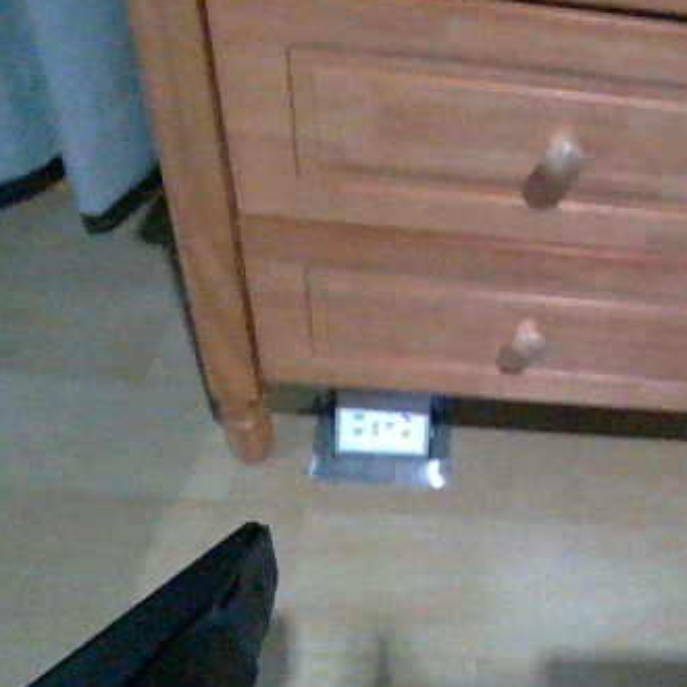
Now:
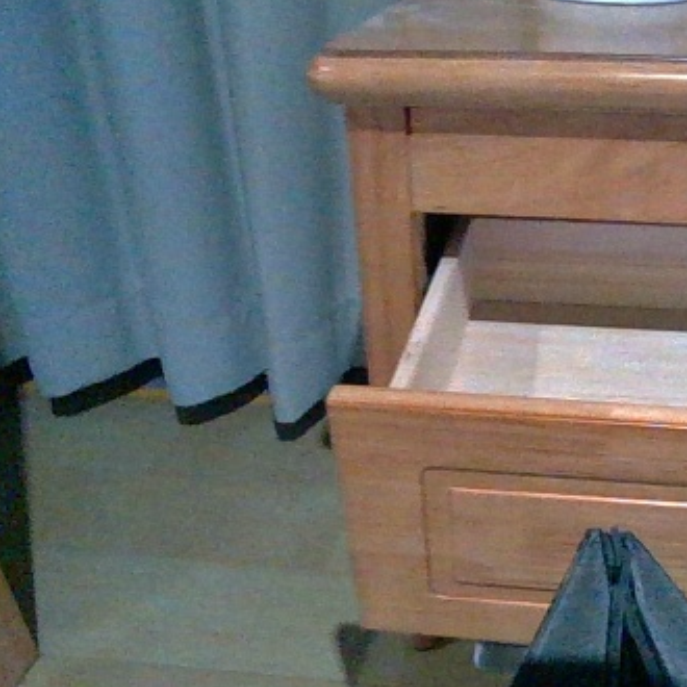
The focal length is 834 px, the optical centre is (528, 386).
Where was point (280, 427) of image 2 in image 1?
[84, 219]
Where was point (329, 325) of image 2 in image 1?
[134, 99]
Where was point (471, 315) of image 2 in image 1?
hidden
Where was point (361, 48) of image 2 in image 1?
out of view
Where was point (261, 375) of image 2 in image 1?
[54, 160]
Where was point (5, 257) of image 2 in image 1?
out of view
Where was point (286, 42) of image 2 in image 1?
out of view
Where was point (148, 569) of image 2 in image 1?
out of view
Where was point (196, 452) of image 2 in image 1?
out of view
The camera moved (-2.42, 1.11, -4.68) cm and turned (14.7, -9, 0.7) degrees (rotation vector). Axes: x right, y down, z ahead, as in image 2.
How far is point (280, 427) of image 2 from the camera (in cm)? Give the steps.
Match in image 1: (84, 219)
Lens distortion: small
Without the rotation = (84, 219) rotated by (-14.7, 9, -0.7) degrees = (246, 444)
Disparity in x = 246 − 280 = -34 px
Pixels from centre = 246 − 528 = -282 px
Depth = (focal length × move right − pixels from centre × move ahead) ÷ disparity = (834 × (-2.42) − (-282) × (-4.68)) ÷ (-34) = (-2018.28 − 1319.76) ÷ (-34) = -3338.04 ÷ (-34) = 98.2 cm
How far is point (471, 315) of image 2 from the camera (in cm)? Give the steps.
Match in image 1: hidden, so can't triangulate
Depth by eye ≈ 61.1 cm
